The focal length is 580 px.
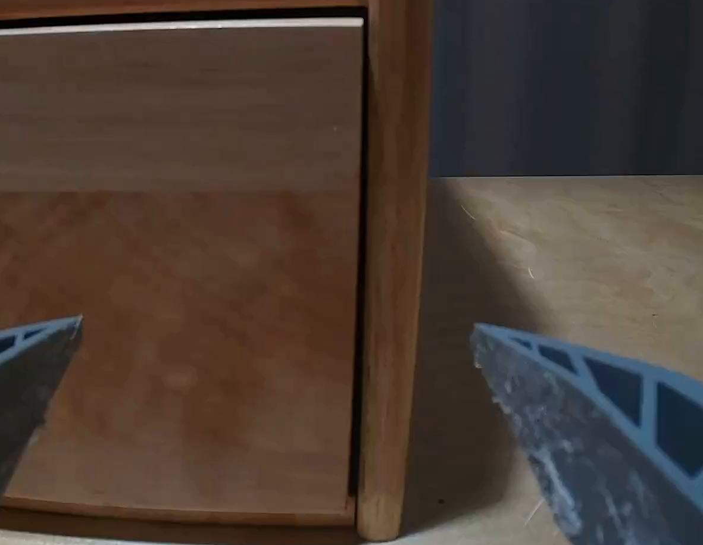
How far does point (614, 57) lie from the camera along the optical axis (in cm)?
94.3

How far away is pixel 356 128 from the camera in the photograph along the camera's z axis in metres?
0.123

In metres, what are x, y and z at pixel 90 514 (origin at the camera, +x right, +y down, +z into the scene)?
(-0.080, 0.078, 0.179)

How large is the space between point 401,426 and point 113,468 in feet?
0.272

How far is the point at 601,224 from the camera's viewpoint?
41.3 cm

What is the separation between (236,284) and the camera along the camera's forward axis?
14.0 cm

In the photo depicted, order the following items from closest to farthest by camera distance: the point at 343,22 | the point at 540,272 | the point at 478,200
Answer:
the point at 343,22 → the point at 540,272 → the point at 478,200

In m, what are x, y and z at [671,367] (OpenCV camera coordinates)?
(0.144, 0.045, 0.269)

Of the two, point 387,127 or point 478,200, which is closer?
point 387,127

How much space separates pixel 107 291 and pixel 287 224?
48 millimetres

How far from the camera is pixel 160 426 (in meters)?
0.159

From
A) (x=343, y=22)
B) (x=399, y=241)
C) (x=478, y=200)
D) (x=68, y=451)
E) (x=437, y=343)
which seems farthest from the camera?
(x=478, y=200)

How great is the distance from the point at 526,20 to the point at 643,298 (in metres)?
0.727

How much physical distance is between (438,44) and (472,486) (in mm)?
835

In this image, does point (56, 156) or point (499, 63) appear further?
point (499, 63)

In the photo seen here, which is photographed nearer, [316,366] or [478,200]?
[316,366]

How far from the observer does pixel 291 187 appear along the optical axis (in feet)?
0.422

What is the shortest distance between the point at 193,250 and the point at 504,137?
924 millimetres

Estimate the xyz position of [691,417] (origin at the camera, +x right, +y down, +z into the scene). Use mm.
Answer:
(45, 20, 78)

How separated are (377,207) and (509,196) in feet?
1.144

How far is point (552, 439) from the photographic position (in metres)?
0.092

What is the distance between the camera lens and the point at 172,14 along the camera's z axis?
0.114 metres

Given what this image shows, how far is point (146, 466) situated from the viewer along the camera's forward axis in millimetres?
166
